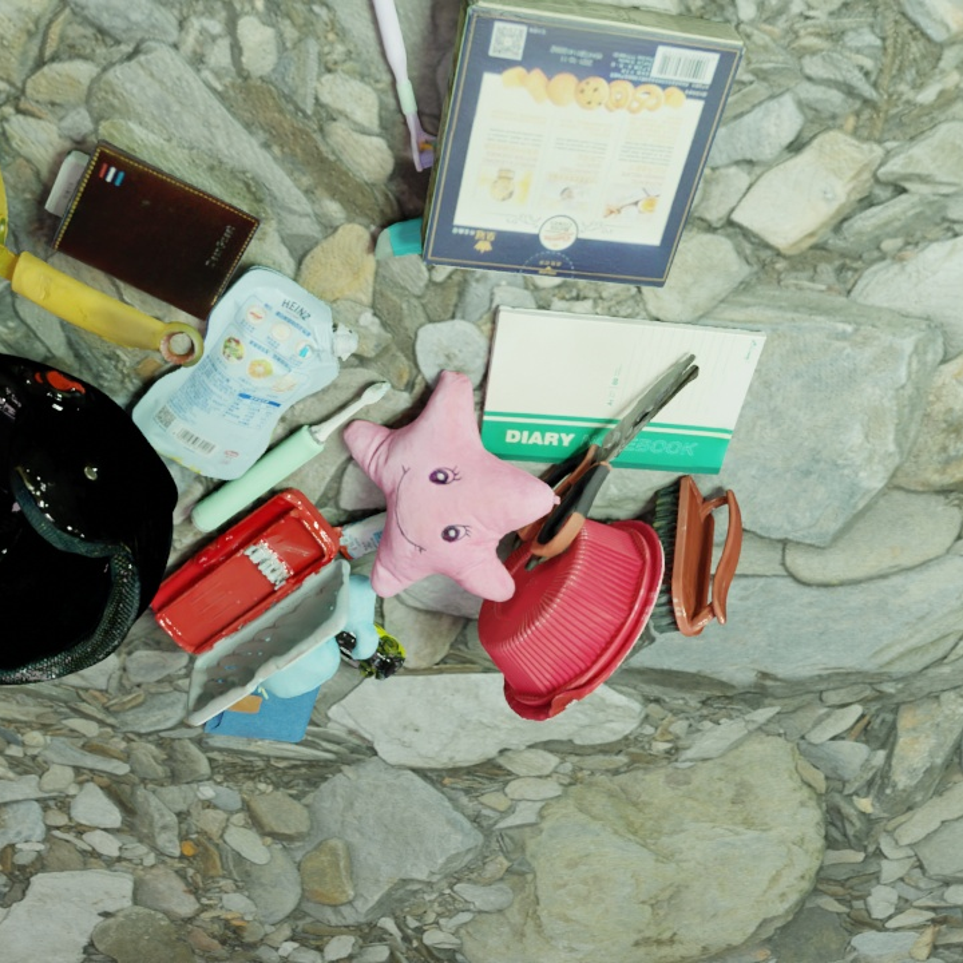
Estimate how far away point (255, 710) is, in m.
1.198
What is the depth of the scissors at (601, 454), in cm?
97.9
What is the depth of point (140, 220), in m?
0.853
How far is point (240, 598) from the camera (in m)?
1.044
